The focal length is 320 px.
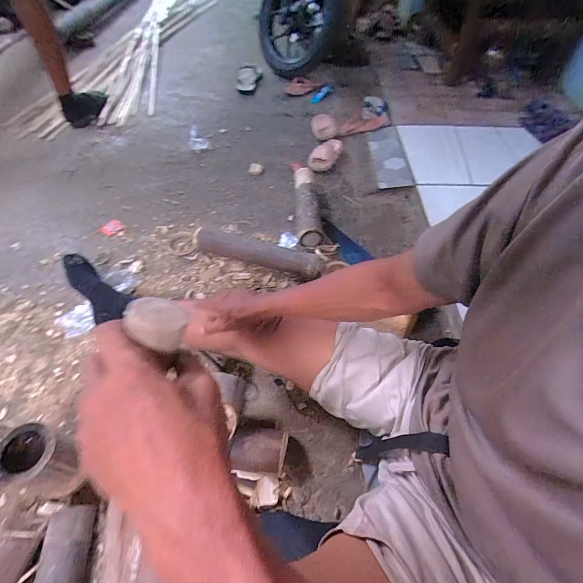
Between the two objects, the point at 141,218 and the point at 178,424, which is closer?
the point at 178,424

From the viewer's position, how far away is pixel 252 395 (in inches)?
28.12

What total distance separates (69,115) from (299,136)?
38.67 inches

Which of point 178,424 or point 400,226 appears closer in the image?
point 178,424

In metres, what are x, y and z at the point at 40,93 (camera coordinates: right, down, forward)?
(-1.031, -0.812, 1.327)

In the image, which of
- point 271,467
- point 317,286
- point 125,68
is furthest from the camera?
point 125,68

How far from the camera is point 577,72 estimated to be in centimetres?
120.2

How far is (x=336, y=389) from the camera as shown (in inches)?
21.27

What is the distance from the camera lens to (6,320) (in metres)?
0.82

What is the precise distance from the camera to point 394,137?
1255 mm

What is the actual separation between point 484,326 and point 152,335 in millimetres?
277

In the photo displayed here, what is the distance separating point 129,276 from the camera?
2.964 ft

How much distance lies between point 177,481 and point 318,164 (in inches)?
45.47

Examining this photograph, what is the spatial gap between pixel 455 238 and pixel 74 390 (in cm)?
81.7

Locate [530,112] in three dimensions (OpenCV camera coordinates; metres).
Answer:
(0.951, -0.714, 1.283)

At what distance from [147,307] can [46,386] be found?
2.277 ft

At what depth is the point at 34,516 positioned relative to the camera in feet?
1.92

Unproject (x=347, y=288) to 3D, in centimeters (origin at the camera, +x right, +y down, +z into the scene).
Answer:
(8.1, -0.4, 47.2)

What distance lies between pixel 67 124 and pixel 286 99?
90.8cm

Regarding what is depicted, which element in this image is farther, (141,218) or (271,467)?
(141,218)

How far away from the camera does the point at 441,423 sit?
402mm

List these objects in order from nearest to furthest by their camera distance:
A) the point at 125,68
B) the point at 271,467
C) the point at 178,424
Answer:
1. the point at 178,424
2. the point at 271,467
3. the point at 125,68

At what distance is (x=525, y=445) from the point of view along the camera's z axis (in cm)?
22.5
